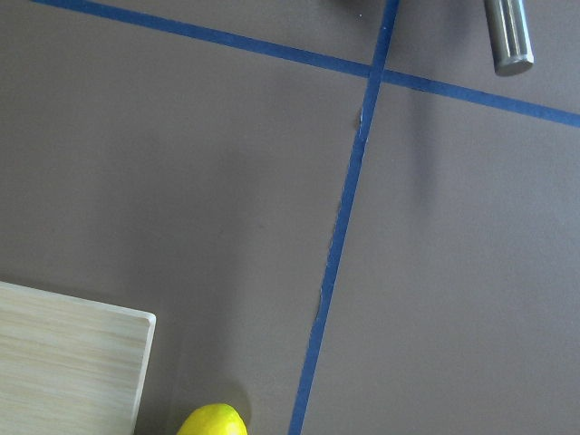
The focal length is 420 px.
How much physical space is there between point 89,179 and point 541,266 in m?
0.375

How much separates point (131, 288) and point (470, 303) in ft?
0.907

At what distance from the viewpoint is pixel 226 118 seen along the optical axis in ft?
1.103

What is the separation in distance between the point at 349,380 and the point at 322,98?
231 mm

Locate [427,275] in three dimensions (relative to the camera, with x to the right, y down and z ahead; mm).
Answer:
(111, 48, 343)

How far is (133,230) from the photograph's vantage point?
337mm

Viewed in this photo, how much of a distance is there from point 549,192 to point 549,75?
0.314 ft

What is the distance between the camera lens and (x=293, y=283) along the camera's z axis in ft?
1.118

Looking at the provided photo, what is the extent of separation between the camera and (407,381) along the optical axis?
0.345 metres

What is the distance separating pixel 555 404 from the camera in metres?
0.349

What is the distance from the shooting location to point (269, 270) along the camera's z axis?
34.0 cm

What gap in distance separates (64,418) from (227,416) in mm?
131

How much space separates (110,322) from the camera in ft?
1.075

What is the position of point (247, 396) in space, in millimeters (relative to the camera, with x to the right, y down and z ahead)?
(-35, 147, 342)

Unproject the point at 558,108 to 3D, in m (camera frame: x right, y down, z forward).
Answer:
(0.220, -0.089, 0.343)

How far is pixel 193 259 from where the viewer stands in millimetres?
338

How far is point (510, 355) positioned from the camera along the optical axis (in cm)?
34.7

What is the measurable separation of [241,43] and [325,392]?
29.1 cm
